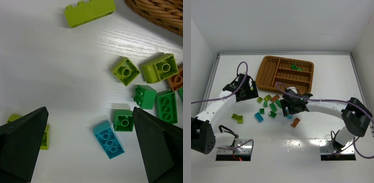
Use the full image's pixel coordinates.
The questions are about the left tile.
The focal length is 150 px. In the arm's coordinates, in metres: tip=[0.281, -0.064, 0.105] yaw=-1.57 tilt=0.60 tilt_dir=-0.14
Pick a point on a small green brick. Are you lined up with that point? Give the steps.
Small green brick: at (122, 120)
Going straight down, the gripper lands at: (86, 86)
Error right in the picture ≈ 0.059 m
Error up in the picture ≈ -0.055 m
Picture right, in the arm's axes = (cos(yaw), sin(yaw)) = (cos(-1.57), sin(-1.57)) = (0.001, -1.000)
Picture up, in the arm's axes = (-sin(yaw), cos(yaw)) = (1.000, 0.001)
Move = error right × picture right + error up × picture up = 0.059 × (0.001, -1.000) + (-0.055) × (1.000, 0.001) = (-0.055, -0.059) m
Goal = tip + move = (0.281, -0.064) + (-0.055, -0.059) = (0.226, -0.123) m
Length of the move = √((-0.055)² + (-0.059)²) = 0.081 m
Lined up (within 0.02 m)? 0.081 ≥ 0.02, so no
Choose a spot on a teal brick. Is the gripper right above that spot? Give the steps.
Teal brick: at (109, 139)
Going straight down, the gripper lands at: (86, 86)
Error right in the picture ≈ 0.038 m
Error up in the picture ≈ -0.092 m
Picture right, in the arm's axes = (cos(yaw), sin(yaw)) = (cos(-1.57), sin(-1.57)) = (0.001, -1.000)
Picture up, in the arm's axes = (-sin(yaw), cos(yaw)) = (1.000, 0.001)
Move = error right × picture right + error up × picture up = 0.038 × (0.001, -1.000) + (-0.092) × (1.000, 0.001) = (-0.092, -0.038) m
Goal = tip + move = (0.281, -0.064) + (-0.092, -0.038) = (0.189, -0.102) m
Length of the move = √((-0.092)² + (-0.038)²) = 0.100 m
Lined up (within 0.02 m)? 0.100 ≥ 0.02, so no
